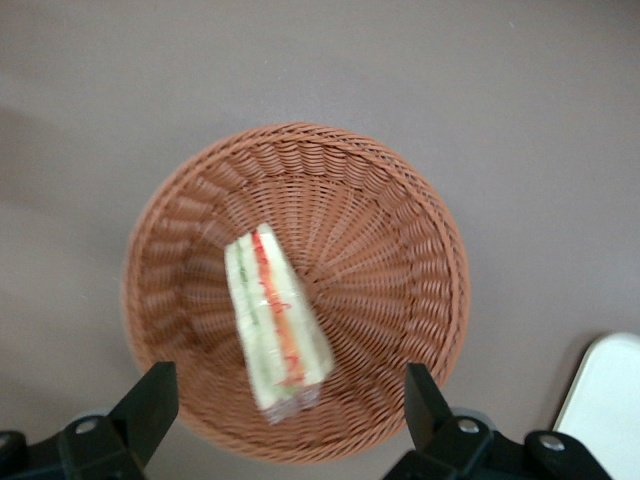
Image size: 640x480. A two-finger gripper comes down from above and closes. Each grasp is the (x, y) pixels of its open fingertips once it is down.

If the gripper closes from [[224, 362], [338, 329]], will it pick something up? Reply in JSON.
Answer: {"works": true}

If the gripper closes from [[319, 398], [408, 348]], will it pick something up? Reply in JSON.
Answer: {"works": false, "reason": "slips"}

